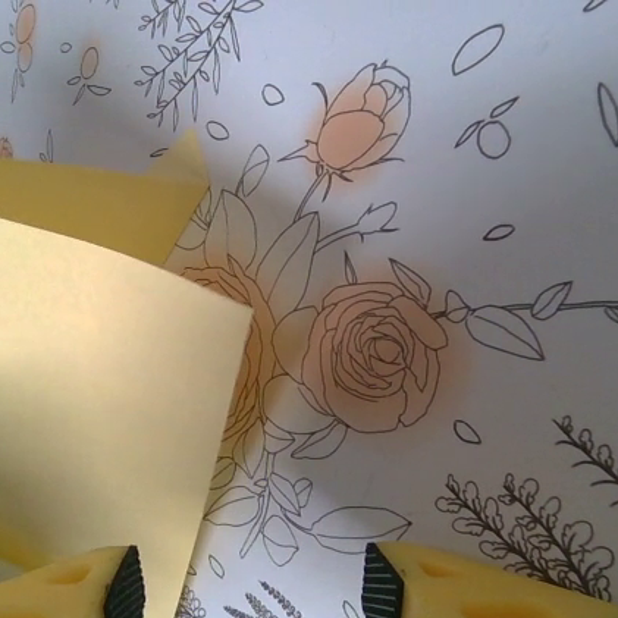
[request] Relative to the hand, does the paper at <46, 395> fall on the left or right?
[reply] left
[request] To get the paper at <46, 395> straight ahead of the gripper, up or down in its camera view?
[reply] up
